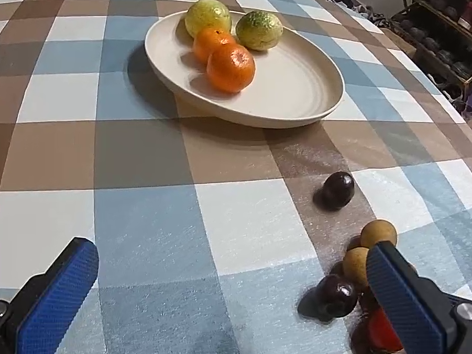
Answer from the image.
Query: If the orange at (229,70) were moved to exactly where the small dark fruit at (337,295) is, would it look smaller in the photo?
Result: No.
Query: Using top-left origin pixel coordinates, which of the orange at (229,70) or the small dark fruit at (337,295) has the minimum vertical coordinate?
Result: The orange.
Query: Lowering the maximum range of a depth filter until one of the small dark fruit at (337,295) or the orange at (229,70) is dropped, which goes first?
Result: The orange.
